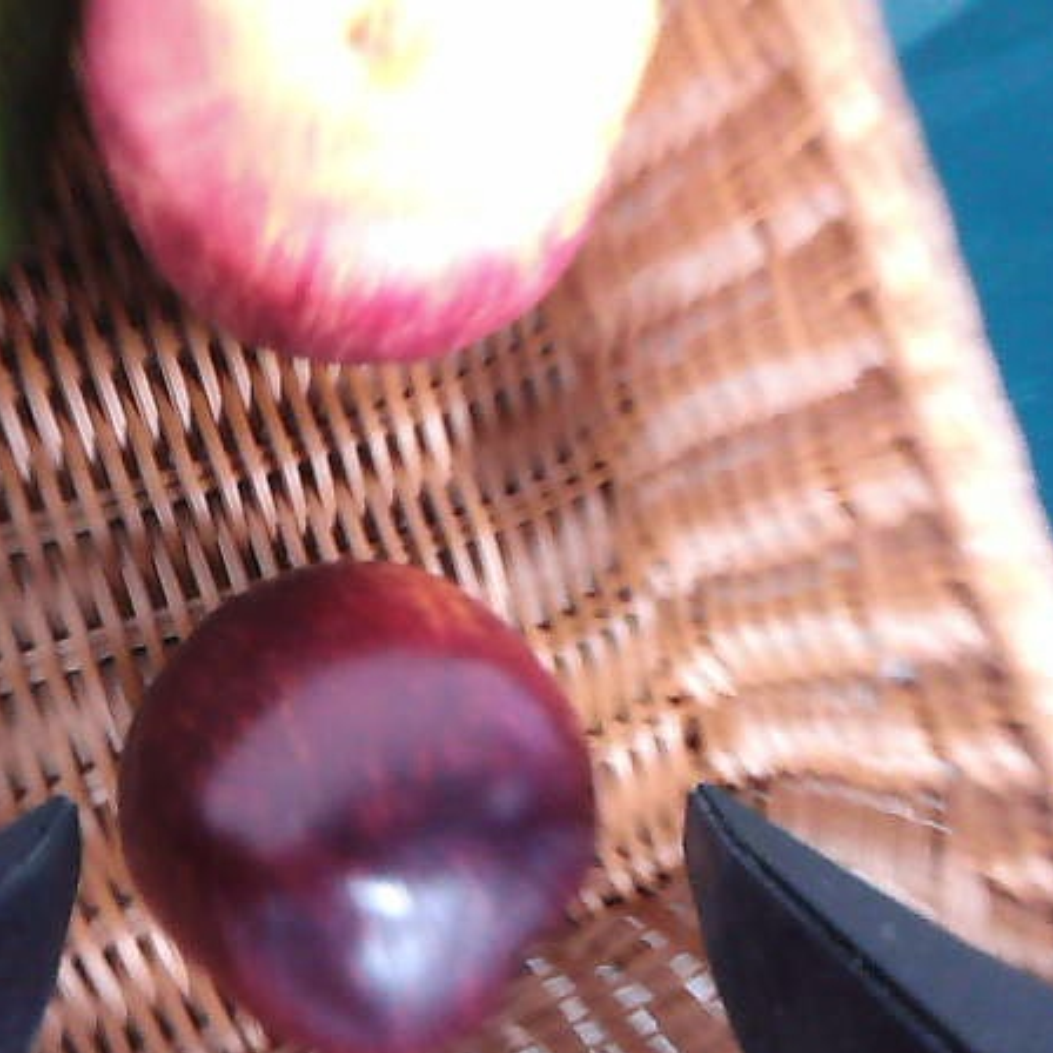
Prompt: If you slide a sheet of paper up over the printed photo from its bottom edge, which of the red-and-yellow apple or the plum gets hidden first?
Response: the plum

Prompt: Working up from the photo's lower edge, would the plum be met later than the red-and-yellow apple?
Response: no

